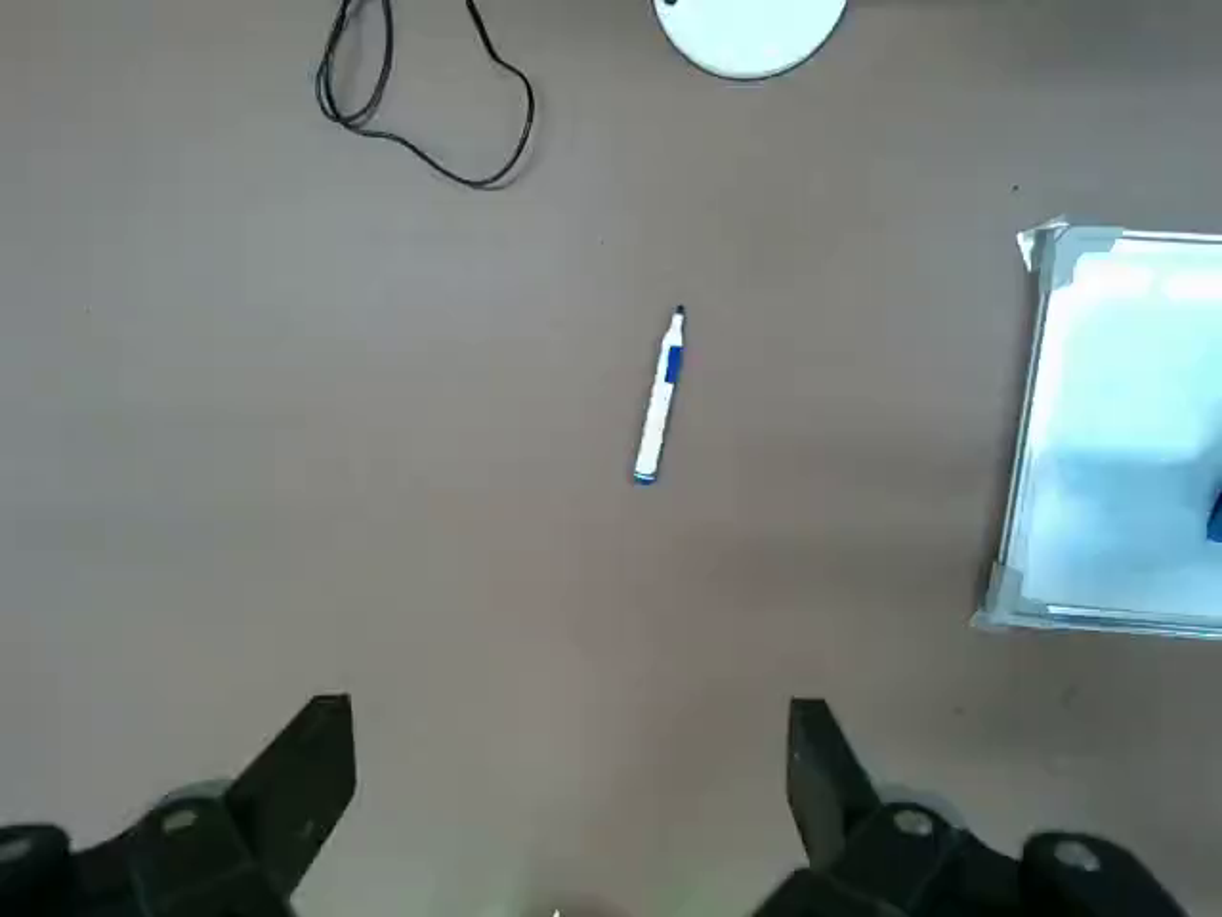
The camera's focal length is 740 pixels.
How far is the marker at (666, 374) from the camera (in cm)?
56.0
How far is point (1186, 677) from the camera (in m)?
0.577
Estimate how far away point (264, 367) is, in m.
0.585
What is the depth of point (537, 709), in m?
0.614
